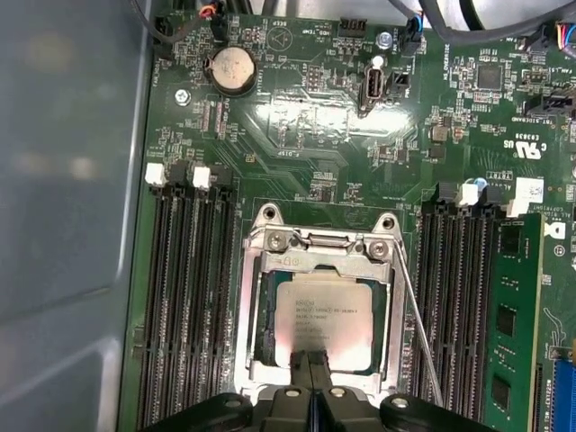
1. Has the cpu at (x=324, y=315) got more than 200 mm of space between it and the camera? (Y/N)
N.
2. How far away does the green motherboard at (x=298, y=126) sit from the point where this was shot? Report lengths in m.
Looks like 0.170 m.
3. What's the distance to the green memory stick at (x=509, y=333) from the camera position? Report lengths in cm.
Looks like 14.6 cm.
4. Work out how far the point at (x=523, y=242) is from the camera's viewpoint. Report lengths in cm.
Around 14.3 cm.
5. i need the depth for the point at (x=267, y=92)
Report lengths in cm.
Around 17.1 cm.
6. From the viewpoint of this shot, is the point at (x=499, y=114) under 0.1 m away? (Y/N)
N.
